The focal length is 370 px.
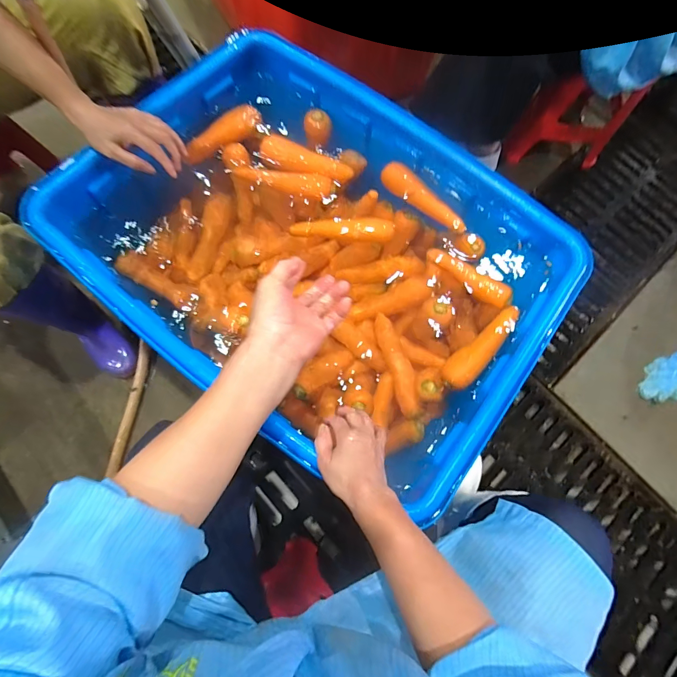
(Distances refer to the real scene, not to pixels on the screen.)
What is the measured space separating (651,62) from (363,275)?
2.322 feet

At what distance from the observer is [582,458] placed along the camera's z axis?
2.755 feet

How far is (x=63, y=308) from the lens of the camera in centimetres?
73.3

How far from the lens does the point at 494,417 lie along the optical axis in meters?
0.473

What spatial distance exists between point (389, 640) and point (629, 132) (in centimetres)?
146.0

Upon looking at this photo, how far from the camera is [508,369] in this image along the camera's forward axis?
0.510m

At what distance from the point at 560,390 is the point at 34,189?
1.051 meters

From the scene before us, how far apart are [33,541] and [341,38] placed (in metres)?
1.020

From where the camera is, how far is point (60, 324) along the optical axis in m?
0.752

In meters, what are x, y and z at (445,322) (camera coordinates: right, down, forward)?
(0.174, -0.026, 0.601)

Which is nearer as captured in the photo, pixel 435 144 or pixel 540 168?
pixel 435 144

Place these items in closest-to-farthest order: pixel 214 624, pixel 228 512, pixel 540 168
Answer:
1. pixel 214 624
2. pixel 228 512
3. pixel 540 168

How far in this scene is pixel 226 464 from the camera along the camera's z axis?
30.5 centimetres

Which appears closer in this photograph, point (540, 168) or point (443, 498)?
point (443, 498)

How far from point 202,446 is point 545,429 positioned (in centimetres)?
83.4

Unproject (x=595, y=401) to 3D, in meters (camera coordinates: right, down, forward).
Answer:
(0.602, 0.147, 0.865)

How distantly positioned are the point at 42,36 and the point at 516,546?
0.868 m

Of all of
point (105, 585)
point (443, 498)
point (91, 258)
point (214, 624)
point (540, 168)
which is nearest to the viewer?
point (105, 585)

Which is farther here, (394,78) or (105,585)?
(394,78)

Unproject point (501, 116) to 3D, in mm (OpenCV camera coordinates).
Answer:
(363, -495, 825)

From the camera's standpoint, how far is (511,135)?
96.6cm

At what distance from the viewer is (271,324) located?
0.314 m

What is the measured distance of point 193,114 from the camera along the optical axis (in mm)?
624
